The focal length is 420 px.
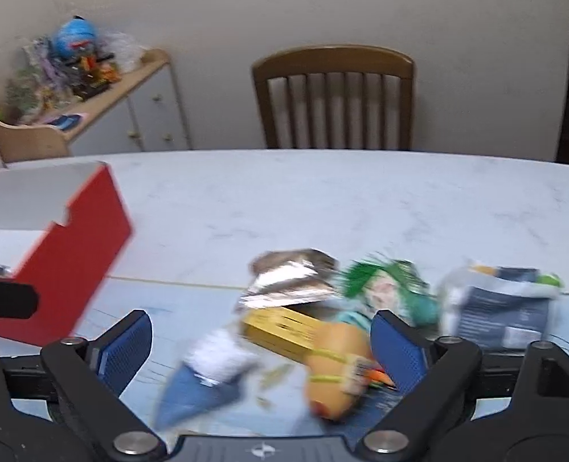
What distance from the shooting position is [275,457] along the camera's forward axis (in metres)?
0.06

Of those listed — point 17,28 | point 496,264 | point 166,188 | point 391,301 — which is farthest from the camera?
point 17,28

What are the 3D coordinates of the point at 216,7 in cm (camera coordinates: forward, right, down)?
(114.0, -19.8, -66.6)

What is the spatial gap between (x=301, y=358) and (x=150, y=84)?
3.390 feet

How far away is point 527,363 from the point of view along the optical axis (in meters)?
0.08

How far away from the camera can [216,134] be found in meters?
1.41

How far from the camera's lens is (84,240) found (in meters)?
0.44

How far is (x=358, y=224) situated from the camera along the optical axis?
51.3 centimetres

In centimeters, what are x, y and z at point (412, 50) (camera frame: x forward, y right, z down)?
(113.8, 38.2, -52.5)

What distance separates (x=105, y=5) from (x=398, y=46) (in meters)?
0.94

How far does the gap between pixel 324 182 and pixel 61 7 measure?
117.7 centimetres

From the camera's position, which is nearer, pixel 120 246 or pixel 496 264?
pixel 496 264

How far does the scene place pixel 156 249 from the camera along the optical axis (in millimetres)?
514

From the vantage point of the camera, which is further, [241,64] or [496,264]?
[241,64]

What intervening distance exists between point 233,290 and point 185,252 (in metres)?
0.10

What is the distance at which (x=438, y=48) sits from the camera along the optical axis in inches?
43.97

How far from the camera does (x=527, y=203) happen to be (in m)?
0.51

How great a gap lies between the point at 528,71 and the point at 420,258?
102.5 centimetres

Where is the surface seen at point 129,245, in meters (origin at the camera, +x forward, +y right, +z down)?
(0.529, -0.201, 0.019)

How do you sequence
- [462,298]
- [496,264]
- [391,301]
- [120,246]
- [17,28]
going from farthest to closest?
[17,28] → [120,246] → [496,264] → [391,301] → [462,298]

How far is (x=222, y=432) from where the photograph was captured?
1.035ft

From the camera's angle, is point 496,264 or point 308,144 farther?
point 308,144
